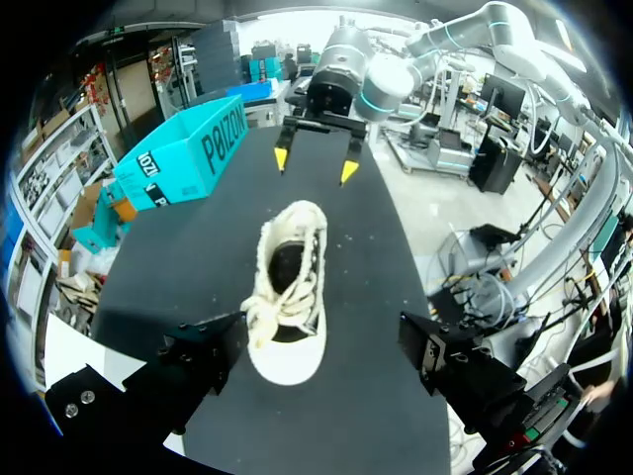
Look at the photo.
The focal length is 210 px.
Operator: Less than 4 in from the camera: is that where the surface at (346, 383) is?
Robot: no
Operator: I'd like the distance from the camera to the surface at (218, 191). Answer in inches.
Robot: I'd estimate 17.2 in.
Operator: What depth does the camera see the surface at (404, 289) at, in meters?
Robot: About 0.297 m.
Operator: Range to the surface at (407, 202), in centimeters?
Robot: The surface at (407, 202) sits about 154.4 cm away.
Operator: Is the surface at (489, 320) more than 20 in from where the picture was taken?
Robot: yes
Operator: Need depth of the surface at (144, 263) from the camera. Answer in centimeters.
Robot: Approximately 30.8 cm.
